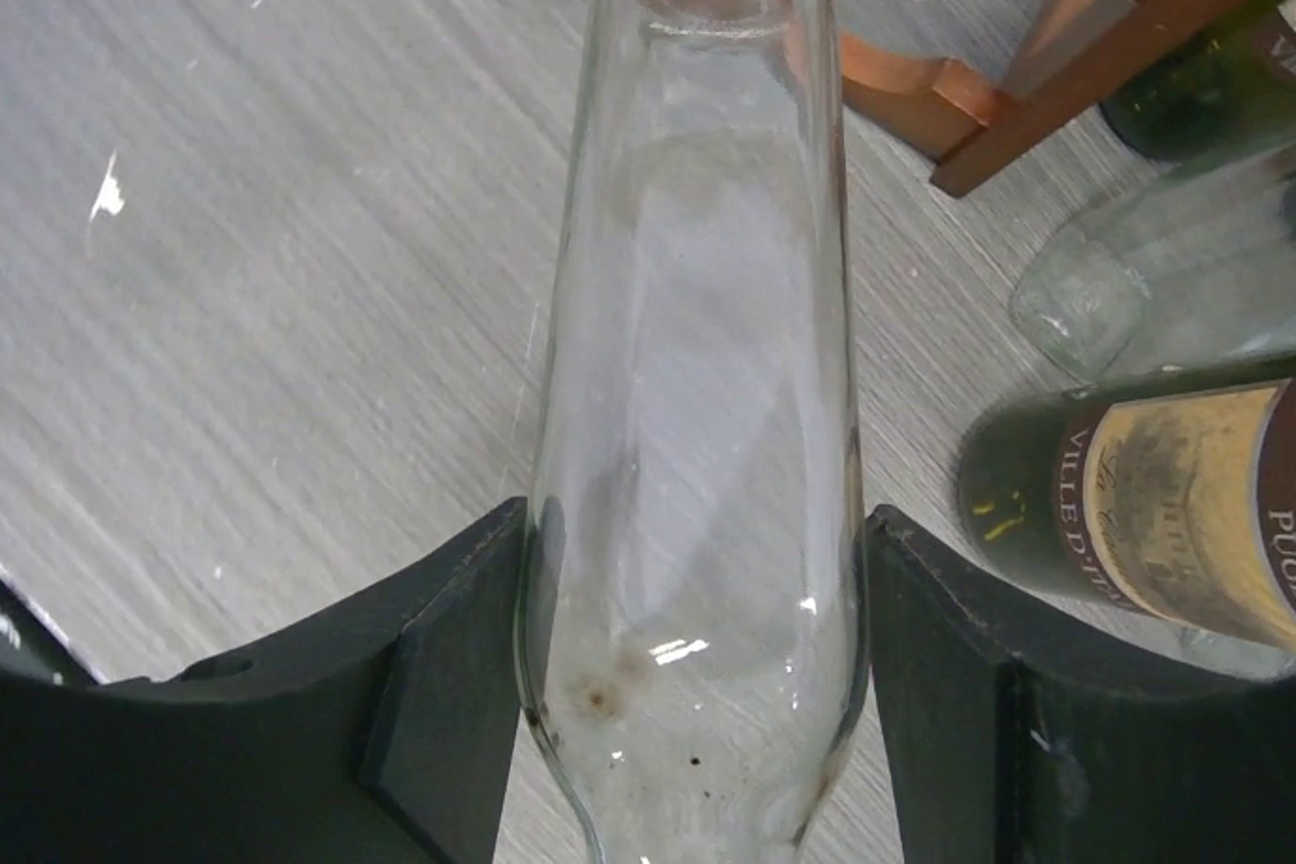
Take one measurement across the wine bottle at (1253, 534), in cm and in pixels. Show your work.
Actual size ≈ 6.5 cm
Edges: (1235, 364), (1266, 643)
Size in the image = √((1266 - 1235)² + (643 - 364)²) = 281 px
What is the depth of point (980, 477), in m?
0.29
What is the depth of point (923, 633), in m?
0.11
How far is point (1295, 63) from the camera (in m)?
0.26
